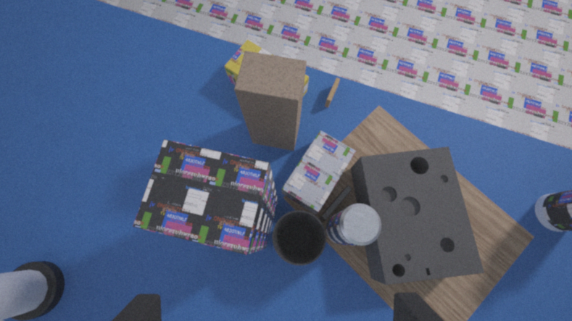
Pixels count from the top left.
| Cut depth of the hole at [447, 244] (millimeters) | 12 |
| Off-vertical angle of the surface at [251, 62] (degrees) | 90 |
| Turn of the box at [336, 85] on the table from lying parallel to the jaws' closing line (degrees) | 66 |
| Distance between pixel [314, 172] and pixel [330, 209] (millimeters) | 69 |
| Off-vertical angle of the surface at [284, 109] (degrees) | 0 |
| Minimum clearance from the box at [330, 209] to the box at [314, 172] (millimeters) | 7 |
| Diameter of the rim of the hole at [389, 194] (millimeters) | 24 |
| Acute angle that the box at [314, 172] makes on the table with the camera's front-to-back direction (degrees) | 33 |
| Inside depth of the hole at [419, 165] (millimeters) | 44 |
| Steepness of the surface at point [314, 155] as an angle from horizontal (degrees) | 0 |
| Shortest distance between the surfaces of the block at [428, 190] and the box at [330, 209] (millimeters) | 17 |
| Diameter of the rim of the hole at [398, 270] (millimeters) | 18 |
